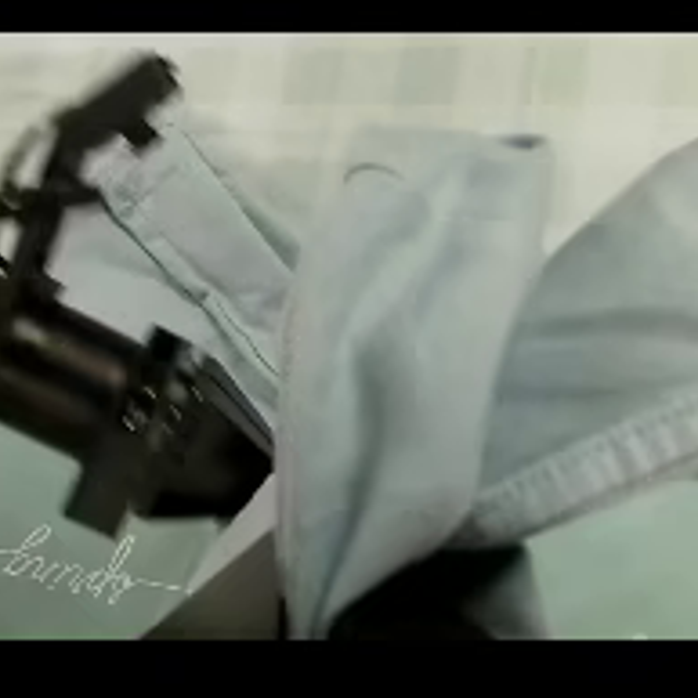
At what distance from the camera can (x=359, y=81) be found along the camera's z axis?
1.833 feet

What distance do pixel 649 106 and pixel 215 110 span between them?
282 mm

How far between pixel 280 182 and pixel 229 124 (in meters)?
0.06

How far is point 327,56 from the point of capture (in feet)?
1.87

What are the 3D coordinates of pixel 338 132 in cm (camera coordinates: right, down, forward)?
(-0.7, -14.4, 55.5)

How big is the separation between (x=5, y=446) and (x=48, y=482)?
0.138 feet

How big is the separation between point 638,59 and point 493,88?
0.08 meters

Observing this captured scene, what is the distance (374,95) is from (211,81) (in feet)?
0.40

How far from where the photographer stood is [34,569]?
524mm

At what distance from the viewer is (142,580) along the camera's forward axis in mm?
505

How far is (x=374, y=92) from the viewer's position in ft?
1.82

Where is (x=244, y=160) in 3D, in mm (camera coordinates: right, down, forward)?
(-72, -128, 568)

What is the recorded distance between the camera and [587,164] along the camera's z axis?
1.658 feet

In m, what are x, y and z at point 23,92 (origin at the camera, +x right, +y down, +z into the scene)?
(-0.248, -0.196, 0.630)

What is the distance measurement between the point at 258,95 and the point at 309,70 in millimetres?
39

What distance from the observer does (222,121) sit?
579mm

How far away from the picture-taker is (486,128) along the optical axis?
52.9cm

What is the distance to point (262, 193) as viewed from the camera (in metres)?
0.56
